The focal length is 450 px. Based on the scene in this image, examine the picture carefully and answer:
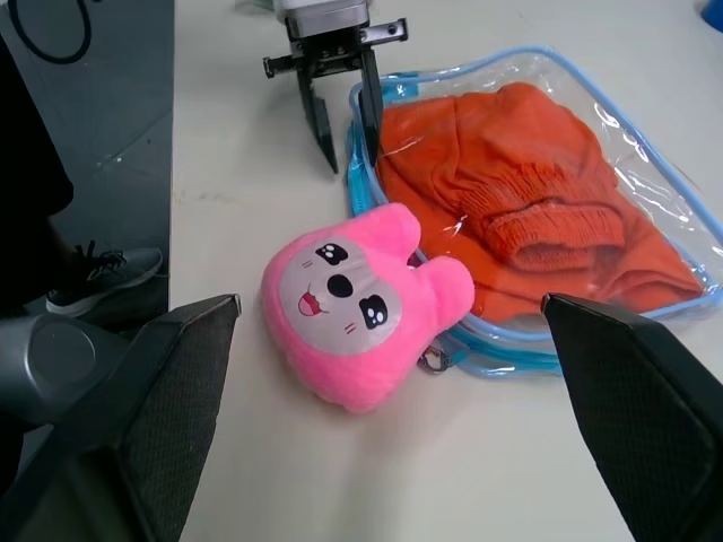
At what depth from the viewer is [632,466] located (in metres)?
0.070

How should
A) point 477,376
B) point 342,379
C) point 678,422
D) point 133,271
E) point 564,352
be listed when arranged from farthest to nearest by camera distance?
point 133,271 > point 477,376 > point 342,379 > point 564,352 > point 678,422

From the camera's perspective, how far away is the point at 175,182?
1.036 ft

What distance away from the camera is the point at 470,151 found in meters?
0.300

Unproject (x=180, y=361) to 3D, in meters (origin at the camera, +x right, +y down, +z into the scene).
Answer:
(-0.028, 0.014, 0.070)

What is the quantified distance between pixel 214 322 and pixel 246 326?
16.4 cm

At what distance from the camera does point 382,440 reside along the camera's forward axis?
21.5 centimetres

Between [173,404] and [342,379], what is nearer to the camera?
[173,404]

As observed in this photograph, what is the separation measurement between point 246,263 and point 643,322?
0.231 m

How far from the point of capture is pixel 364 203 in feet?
0.961

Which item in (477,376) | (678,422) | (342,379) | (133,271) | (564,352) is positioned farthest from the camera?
(133,271)

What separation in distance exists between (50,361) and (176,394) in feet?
1.106

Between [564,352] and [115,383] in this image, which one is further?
[564,352]

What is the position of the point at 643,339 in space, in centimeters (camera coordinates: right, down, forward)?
(4.5, 1.1, 7.0)

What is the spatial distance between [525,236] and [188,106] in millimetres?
291

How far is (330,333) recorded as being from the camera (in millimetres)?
188

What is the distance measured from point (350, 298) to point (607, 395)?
0.416 feet

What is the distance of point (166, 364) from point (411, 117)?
0.970ft

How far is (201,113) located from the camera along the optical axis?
370mm

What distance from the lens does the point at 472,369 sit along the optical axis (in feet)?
0.782

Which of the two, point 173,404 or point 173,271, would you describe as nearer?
point 173,404

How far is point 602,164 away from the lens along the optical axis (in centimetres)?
30.2

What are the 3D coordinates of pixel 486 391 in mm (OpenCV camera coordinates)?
(68, 63, 234)
